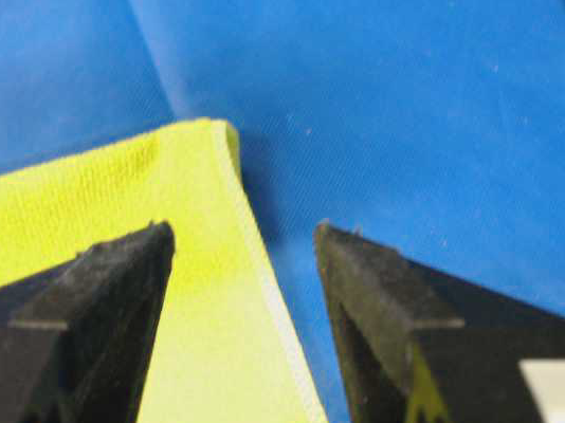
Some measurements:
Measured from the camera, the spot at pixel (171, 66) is 27.3cm away.
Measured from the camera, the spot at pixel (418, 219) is 26.9cm away.
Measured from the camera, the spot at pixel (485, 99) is 28.7cm away.
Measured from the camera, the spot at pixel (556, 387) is 8.0cm away.
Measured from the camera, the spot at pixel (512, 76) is 29.1cm away.
